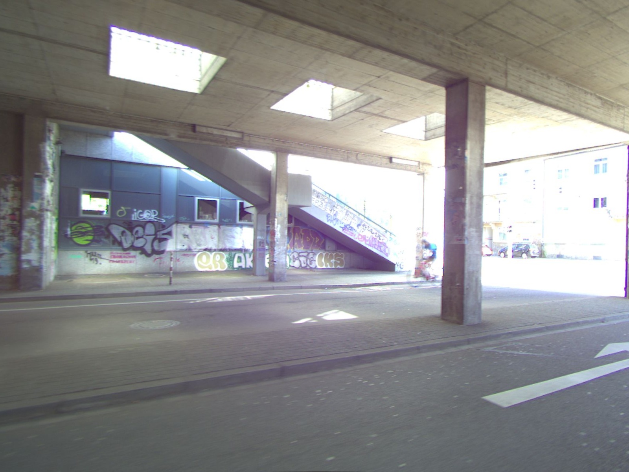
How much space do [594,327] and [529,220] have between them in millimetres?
44490

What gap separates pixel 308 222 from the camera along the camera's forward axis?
18422mm

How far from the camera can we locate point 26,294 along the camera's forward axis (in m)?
9.42

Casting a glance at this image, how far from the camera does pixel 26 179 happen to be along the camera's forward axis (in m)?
10.3

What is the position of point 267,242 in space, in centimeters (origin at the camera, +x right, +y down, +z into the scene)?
(-167, 21, 1395)

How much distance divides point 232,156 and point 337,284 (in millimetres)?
5592

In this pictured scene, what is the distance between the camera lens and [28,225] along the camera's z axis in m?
10.3

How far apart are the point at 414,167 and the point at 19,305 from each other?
1431 centimetres

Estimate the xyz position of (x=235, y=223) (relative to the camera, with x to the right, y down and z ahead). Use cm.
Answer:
(-340, -53, 1674)

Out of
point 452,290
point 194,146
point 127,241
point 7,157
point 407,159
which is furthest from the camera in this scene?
point 407,159

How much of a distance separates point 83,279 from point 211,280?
12.5 ft

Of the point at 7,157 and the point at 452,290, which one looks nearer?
the point at 452,290

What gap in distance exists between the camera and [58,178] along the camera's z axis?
540 inches

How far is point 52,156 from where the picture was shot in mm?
12172

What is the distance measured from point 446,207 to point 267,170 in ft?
28.4

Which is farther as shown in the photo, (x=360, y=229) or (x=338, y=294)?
(x=360, y=229)

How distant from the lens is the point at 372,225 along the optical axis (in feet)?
59.1

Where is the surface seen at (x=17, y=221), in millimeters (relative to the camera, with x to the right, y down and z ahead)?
(-7792, -372, 10317)

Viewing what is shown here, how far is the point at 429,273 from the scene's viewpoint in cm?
1407

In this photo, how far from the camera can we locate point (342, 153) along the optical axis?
1508 centimetres

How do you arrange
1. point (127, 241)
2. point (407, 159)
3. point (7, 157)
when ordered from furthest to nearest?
point (407, 159), point (127, 241), point (7, 157)

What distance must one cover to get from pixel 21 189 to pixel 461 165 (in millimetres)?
10739
